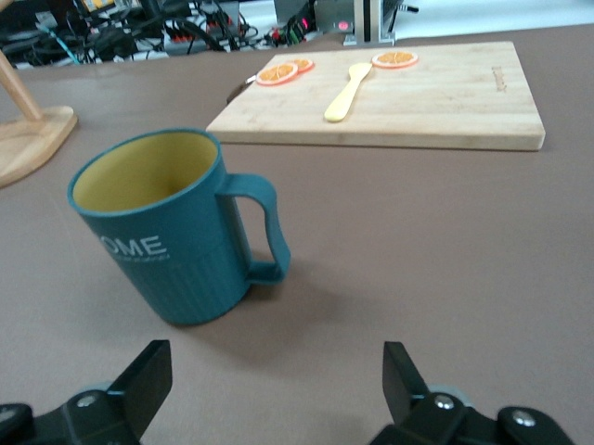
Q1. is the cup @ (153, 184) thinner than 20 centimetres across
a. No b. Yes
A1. b.

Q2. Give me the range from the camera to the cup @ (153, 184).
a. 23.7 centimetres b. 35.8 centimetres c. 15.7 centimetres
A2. a.

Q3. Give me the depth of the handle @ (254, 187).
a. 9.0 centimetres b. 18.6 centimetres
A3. b.

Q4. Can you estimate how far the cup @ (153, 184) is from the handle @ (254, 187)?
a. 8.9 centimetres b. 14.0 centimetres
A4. a.

